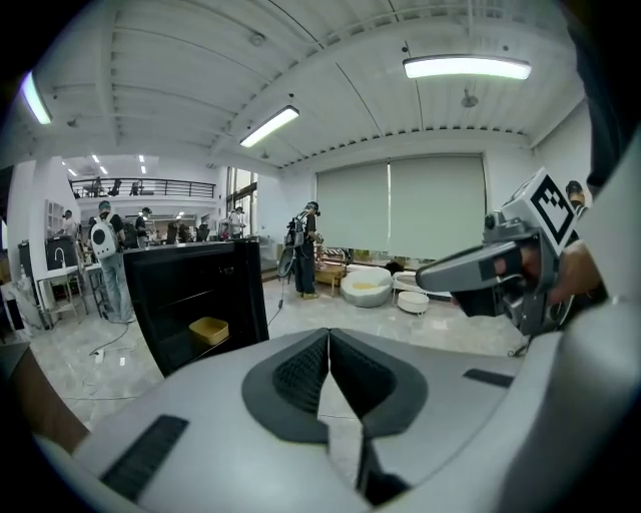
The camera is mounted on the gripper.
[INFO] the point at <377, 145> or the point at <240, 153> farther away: the point at <240, 153>
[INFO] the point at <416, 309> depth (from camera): 1.84 meters
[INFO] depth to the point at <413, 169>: 2.40 meters
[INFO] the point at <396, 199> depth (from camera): 2.66 meters
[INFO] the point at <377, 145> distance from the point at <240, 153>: 2.90 meters
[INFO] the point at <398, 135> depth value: 2.12 meters
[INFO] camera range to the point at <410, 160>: 2.40 meters
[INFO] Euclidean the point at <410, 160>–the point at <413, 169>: 0.20 meters
